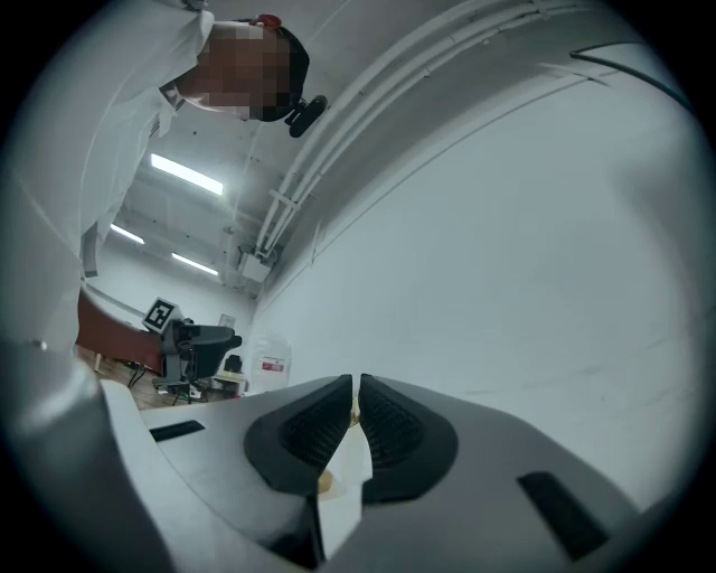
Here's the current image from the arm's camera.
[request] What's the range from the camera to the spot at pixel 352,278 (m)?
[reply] 0.98 meters from the camera.
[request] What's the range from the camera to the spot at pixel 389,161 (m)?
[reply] 1.30 meters from the camera.
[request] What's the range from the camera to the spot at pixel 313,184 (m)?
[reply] 1.55 meters from the camera.
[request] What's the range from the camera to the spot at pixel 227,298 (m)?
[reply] 4.26 meters from the camera.
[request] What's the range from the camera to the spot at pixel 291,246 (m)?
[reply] 3.00 meters from the camera.
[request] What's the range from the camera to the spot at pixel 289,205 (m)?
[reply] 1.77 meters from the camera.
